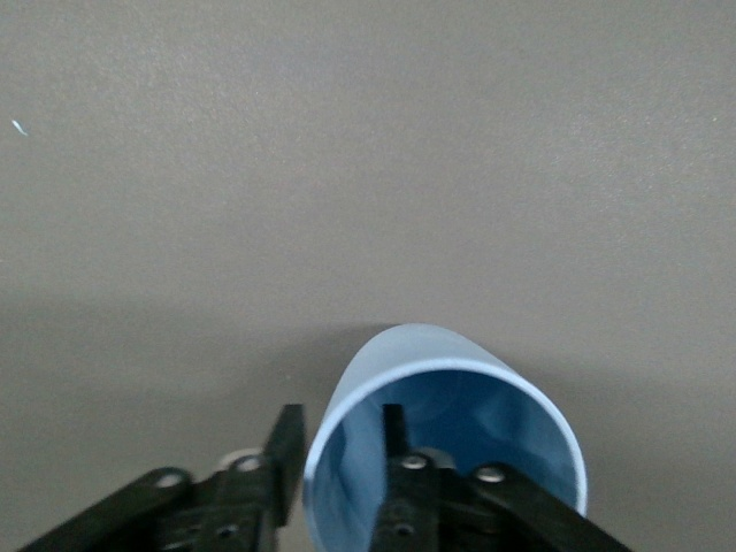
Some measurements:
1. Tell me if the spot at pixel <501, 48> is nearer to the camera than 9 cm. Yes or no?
No
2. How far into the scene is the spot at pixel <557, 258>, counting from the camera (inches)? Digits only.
8.5
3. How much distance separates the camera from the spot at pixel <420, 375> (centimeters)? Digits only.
21.9
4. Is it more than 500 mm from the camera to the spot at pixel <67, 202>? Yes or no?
No
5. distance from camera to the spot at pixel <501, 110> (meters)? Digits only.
0.210
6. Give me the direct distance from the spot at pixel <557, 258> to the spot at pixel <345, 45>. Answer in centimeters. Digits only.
14.3
